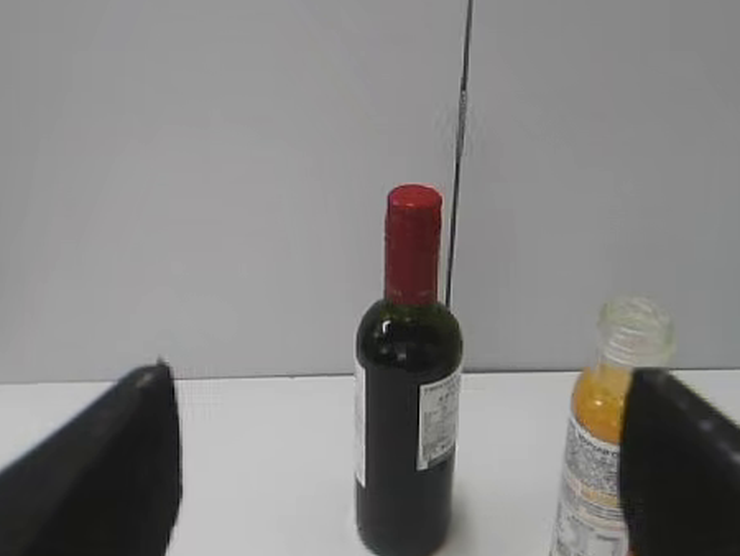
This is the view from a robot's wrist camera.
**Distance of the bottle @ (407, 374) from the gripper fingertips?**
32.1 centimeters

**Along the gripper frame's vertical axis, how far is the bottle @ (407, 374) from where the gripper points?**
down 16.3 centimeters

